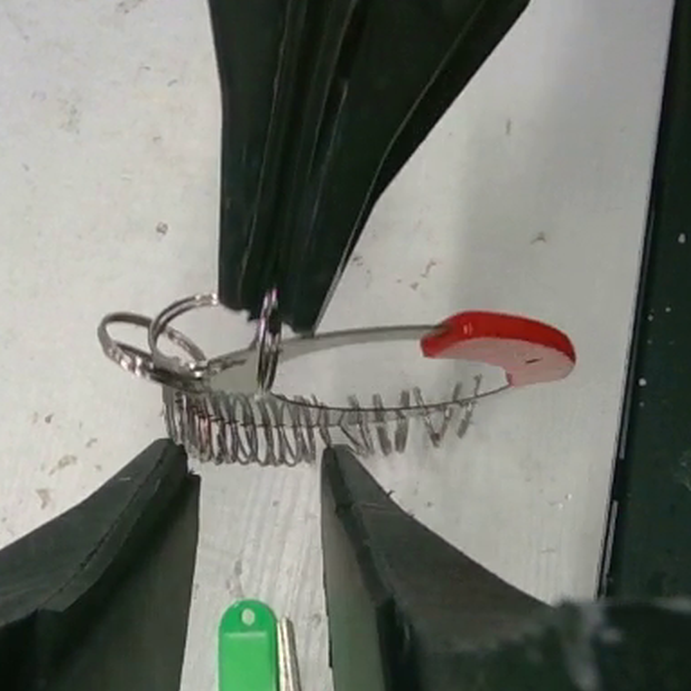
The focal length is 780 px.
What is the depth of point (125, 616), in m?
0.090
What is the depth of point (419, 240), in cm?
31.4
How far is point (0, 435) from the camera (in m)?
0.332
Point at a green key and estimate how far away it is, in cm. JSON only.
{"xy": [248, 621], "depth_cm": 29.2}
